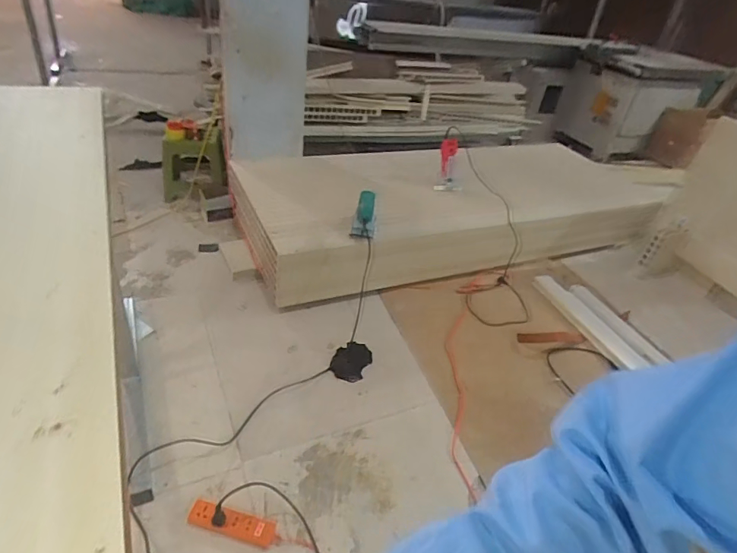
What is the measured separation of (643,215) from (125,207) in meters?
2.714

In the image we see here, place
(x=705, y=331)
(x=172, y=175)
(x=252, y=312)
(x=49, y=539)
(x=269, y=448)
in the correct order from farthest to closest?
(x=172, y=175)
(x=705, y=331)
(x=252, y=312)
(x=269, y=448)
(x=49, y=539)

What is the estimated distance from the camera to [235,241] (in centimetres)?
219.6

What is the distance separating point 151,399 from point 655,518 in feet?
4.559

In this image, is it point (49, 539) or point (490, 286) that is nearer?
point (49, 539)

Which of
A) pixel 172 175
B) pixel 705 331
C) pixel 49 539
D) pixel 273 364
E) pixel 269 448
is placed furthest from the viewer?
pixel 172 175

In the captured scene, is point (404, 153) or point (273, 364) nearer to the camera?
point (273, 364)

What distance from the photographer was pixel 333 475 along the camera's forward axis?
1347 mm

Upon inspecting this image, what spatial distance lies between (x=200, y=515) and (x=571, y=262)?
2.015 metres

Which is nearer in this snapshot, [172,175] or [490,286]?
[490,286]

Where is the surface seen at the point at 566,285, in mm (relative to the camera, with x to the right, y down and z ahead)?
(964, 43, 2273)

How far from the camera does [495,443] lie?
1520mm

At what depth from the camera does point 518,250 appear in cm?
224.4

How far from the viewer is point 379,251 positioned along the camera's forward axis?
6.186ft

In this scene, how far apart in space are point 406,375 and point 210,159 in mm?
1690

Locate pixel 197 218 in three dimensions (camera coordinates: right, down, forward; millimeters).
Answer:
(-868, -295, 2366)

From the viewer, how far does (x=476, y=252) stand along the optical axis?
214.8cm

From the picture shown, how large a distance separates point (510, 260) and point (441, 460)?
45.59 inches

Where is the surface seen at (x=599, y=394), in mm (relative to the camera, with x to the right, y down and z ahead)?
(176, 90, 355)

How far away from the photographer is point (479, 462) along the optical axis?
1.478 metres

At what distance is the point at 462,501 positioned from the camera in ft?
4.384

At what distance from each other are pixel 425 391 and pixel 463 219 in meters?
0.809

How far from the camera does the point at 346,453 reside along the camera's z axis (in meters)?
1.395
